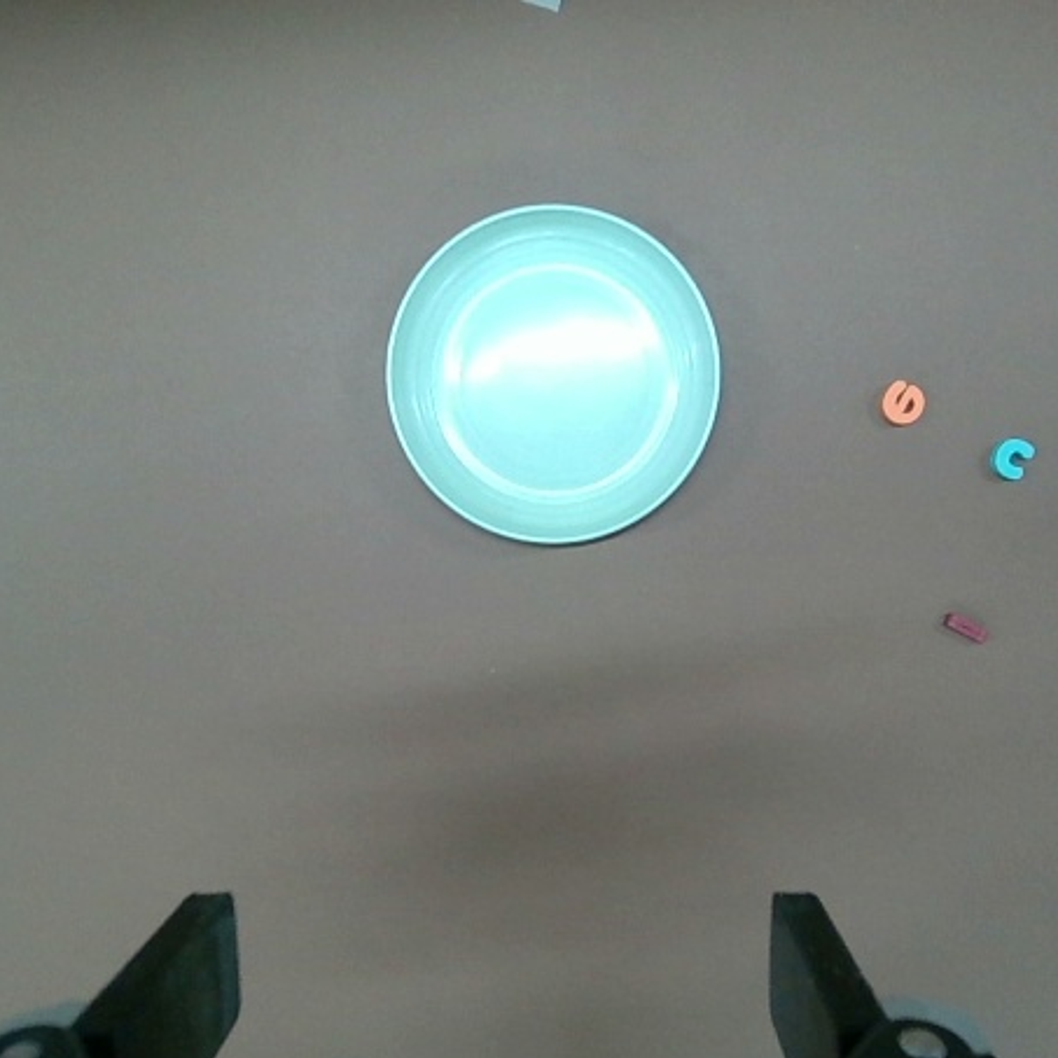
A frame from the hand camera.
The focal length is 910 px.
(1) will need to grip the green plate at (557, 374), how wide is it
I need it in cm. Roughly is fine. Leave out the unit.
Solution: 20
